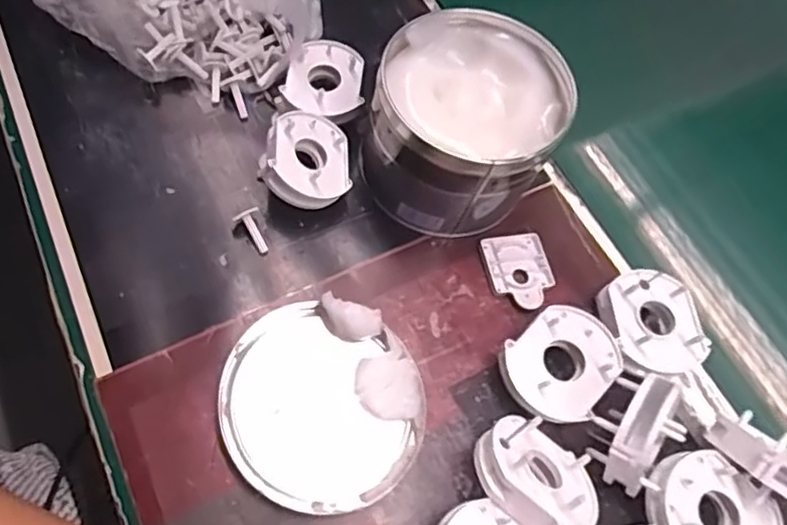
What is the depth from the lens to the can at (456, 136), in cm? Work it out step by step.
Opposite edges: (465, 7), (465, 236)
Real size across the line of sight ≈ 16.6 cm
Size in the image = 236 - 7 = 229 px
Focal length ≈ 640 px
Depth = focal length · real size / size in the image = 640 · 16.6 / 229 = 46.4 cm
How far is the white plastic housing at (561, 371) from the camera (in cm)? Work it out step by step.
Opposite edges: (517, 403), (605, 326)
Real size across the line of sight ≈ 7.6 cm
Size in the image = √((605 - 517)² + (403 - 326)²) = 117 px
Depth = focal length · real size / size in the image = 640 · 7.6 / 117 = 41.6 cm
